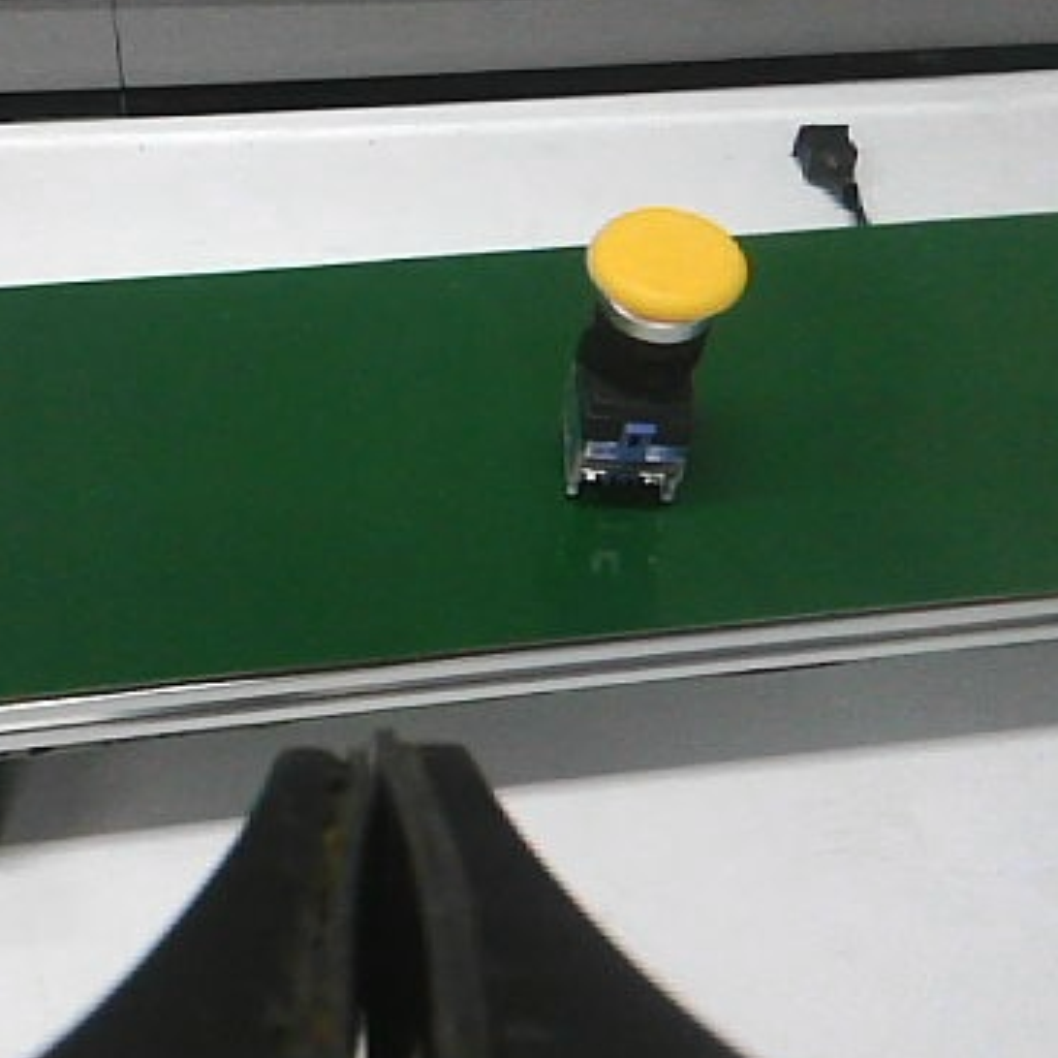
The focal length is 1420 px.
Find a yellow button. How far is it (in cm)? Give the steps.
Location: (669, 265)
Endpoints: (588, 264), (745, 264)
Size in pixels = 745 - 588 = 157 px
Physical size ≈ 3.7 cm
Distance = focal length * physical size / size in pixels = 1420 * 3.7 / 157 = 33.5 cm
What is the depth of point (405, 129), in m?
0.602
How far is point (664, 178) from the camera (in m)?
0.589
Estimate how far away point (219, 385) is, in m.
0.411
